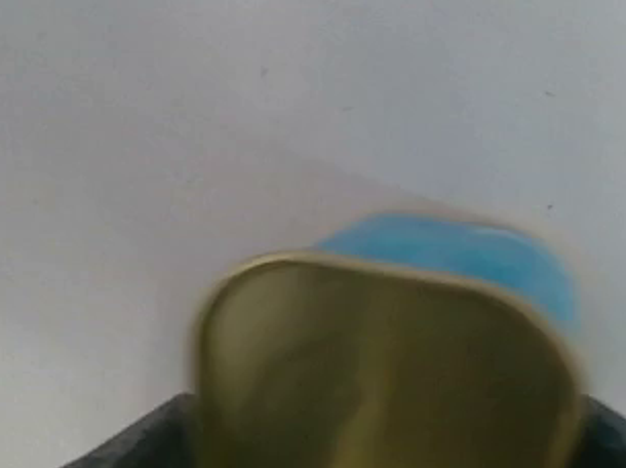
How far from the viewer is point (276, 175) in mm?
163

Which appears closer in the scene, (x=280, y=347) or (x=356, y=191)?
(x=280, y=347)

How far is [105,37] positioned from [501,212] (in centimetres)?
8.8

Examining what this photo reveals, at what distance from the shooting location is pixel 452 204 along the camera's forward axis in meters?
0.151

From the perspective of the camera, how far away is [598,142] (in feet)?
0.458

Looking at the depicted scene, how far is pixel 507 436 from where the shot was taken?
0.112 meters

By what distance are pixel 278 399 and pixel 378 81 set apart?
0.064 metres

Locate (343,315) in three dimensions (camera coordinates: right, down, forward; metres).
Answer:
(0.005, 0.012, 0.116)

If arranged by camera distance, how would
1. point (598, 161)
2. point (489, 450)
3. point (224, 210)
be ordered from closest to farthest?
point (489, 450) < point (598, 161) < point (224, 210)

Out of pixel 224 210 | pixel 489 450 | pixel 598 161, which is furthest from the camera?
pixel 224 210

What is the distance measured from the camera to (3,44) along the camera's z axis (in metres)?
0.181

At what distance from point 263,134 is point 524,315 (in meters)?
0.072

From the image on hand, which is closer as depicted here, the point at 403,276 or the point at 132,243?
the point at 403,276

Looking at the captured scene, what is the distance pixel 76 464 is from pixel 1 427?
10.7 centimetres

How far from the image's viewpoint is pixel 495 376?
0.365 feet

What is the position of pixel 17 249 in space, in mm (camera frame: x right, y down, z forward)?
(-67, 4, 190)

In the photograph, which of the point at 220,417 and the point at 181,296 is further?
the point at 181,296

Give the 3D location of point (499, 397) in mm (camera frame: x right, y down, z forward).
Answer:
(27, 23, 112)

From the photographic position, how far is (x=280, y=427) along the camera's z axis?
0.123 m

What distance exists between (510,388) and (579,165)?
50mm

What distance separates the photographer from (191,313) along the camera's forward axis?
0.177 meters

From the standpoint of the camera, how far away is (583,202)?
142 mm
